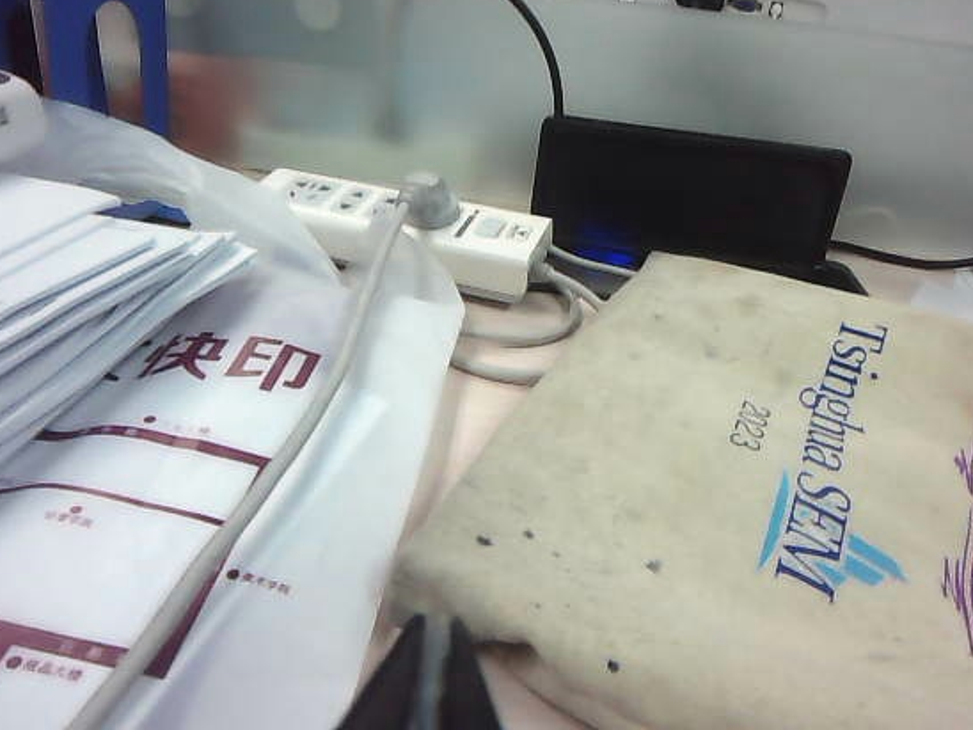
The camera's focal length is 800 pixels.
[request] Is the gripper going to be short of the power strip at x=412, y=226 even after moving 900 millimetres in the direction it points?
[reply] No.
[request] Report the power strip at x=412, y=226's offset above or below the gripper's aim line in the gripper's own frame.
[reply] Down 116 millimetres.
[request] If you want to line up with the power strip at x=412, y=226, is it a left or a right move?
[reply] left
